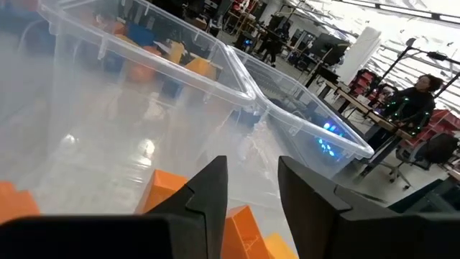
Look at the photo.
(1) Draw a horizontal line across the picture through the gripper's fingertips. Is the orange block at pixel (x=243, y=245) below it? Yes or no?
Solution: Yes.
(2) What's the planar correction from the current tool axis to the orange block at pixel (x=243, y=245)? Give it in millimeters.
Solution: right: 2; down: 120
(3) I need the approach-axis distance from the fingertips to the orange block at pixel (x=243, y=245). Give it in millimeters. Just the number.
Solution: 68
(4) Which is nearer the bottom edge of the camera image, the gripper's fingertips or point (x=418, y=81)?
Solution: The gripper's fingertips.
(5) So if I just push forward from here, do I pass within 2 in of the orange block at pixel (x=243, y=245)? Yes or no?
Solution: No.
